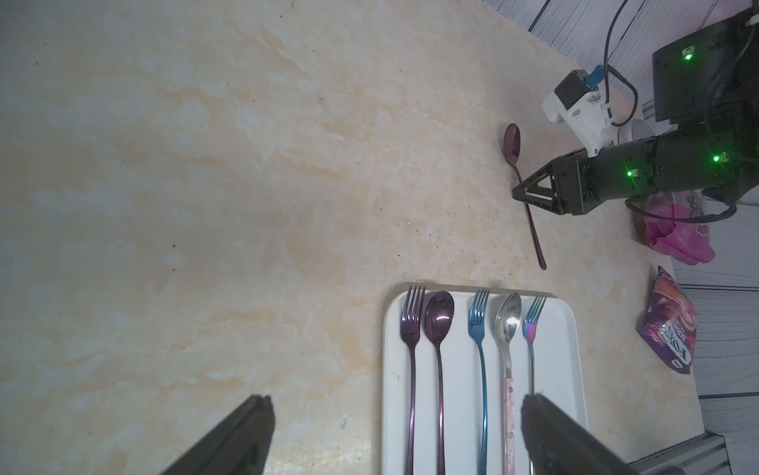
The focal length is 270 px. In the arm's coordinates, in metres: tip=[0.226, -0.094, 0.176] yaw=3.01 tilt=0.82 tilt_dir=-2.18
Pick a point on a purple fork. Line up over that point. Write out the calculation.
Purple fork: at (415, 297)
Spot straight below the gripper: (303, 345)
Error right in the image ~ 0.110 m
Error up in the image ~ 0.041 m
Image right, in the arm's axes = (cos(yaw), sin(yaw)) = (cos(3.01), sin(3.01)) = (-0.991, 0.131)
Image up, in the arm's axes = (-sin(yaw), cos(yaw)) = (-0.131, -0.991)
Move = error right * image right + error up * image up = 0.110 * (-0.991, 0.131) + 0.041 * (-0.131, -0.991) = (-0.114, -0.026) m
Goal = tip + move = (0.226, -0.094) + (-0.114, -0.026) = (0.112, -0.120) m
Distance to move = sqrt((-0.114)**2 + (-0.026)**2) = 0.117 m
Lined up before the move (within 0.02 m)? 0.117 >= 0.02, so no
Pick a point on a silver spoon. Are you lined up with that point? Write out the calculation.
Silver spoon: at (510, 312)
Spot straight below the gripper: (303, 345)
Error right in the image ~ 0.238 m
Error up in the image ~ 0.026 m
Image right, in the arm's axes = (cos(yaw), sin(yaw)) = (cos(3.01), sin(3.01)) = (-0.991, 0.131)
Image up, in the arm's axes = (-sin(yaw), cos(yaw)) = (-0.131, -0.991)
Move = error right * image right + error up * image up = 0.238 * (-0.991, 0.131) + 0.026 * (-0.131, -0.991) = (-0.239, 0.005) m
Goal = tip + move = (0.226, -0.094) + (-0.239, 0.005) = (-0.013, -0.089) m
Distance to move = sqrt((-0.239)**2 + 0.005**2) = 0.239 m
Lined up (within 0.02 m)? 0.239 >= 0.02, so no
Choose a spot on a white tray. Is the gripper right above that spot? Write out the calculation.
White tray: at (557, 350)
Spot straight below the gripper: (303, 345)
Error right in the image ~ 0.341 m
Error up in the image ~ -0.022 m
Image right, in the arm's axes = (cos(yaw), sin(yaw)) = (cos(3.01), sin(3.01)) = (-0.991, 0.131)
Image up, in the arm's axes = (-sin(yaw), cos(yaw)) = (-0.131, -0.991)
Move = error right * image right + error up * image up = 0.341 * (-0.991, 0.131) + (-0.022) * (-0.131, -0.991) = (-0.335, 0.066) m
Goal = tip + move = (0.226, -0.094) + (-0.335, 0.066) = (-0.109, -0.028) m
Distance to move = sqrt((-0.335)**2 + 0.066**2) = 0.341 m
Lined up (within 0.02 m)? 0.341 >= 0.02, so no
